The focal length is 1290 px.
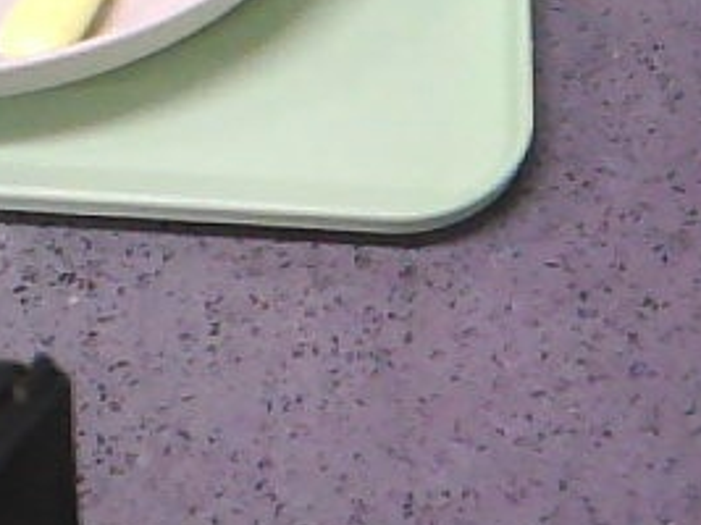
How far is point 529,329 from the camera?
298 mm

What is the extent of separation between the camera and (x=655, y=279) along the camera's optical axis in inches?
12.04

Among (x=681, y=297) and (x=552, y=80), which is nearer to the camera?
(x=681, y=297)

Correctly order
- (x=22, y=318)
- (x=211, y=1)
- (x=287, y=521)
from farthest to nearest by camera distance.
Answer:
(x=211, y=1), (x=22, y=318), (x=287, y=521)

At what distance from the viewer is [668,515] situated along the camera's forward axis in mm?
274

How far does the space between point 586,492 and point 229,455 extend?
7.5 centimetres

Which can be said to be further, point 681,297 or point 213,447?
point 681,297

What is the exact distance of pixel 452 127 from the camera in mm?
329

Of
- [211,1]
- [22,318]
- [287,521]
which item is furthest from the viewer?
[211,1]

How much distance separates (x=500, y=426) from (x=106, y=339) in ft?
0.29

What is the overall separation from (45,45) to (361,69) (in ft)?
0.27

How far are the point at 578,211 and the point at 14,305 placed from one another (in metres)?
0.14

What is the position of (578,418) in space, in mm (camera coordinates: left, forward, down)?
(-49, 286, 33)

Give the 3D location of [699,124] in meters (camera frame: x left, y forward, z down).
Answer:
(-0.091, 0.333, -0.036)

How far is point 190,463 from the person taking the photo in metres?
0.28

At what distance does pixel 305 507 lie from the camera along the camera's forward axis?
0.28 m

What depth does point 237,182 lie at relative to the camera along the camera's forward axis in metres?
0.32

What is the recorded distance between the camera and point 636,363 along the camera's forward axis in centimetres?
29.4

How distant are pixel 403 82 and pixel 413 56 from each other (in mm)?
10

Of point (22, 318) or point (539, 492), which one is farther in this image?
point (22, 318)

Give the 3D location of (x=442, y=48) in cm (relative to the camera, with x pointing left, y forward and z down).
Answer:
(-2.5, 34.5, -5.8)

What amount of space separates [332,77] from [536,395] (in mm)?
103

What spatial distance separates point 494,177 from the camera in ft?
1.01
